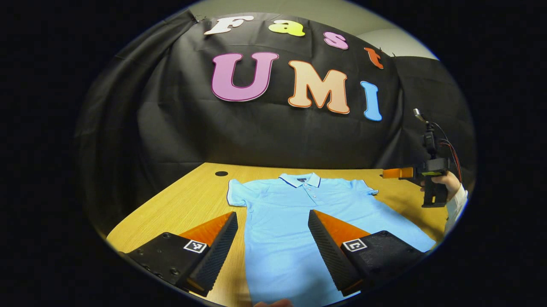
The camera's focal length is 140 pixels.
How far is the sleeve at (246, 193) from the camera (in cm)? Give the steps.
Real size ≈ 9.0 cm
Edge pixels: (227, 191), (259, 195)
Size in pixels = √((259 - 227)² + (195 - 191)²) = 32 px
Depth = focal length · real size / size in pixels = 140 · 9.0 / 32 = 39.4 cm
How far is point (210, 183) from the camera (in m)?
0.400
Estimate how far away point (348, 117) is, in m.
0.591
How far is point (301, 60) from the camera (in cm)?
50.2
